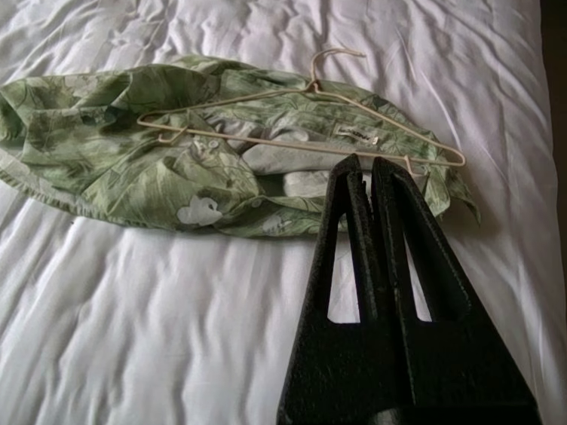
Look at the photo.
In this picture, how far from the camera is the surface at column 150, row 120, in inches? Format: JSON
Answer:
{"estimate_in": 24.8}
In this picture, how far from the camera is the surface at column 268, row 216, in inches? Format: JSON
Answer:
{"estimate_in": 21.6}
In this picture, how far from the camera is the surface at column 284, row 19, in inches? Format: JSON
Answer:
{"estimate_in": 29.8}
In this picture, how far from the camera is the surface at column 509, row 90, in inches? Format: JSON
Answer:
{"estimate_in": 26.0}
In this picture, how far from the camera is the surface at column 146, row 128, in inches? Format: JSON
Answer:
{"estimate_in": 24.4}
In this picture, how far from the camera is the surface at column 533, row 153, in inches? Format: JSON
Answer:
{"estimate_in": 24.1}
